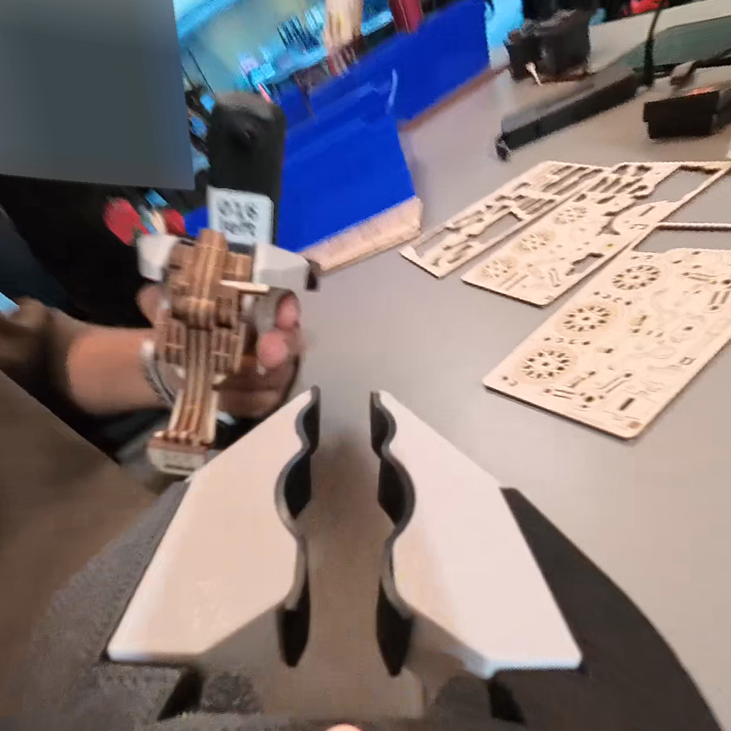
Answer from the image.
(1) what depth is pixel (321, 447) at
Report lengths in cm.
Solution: ~30.3 centimeters
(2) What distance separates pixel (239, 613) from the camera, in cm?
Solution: ~6.3 centimeters
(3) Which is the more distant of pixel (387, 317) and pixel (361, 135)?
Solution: pixel (361, 135)
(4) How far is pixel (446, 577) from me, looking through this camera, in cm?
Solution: ~7.1 centimeters
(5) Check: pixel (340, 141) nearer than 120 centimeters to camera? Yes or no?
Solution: yes
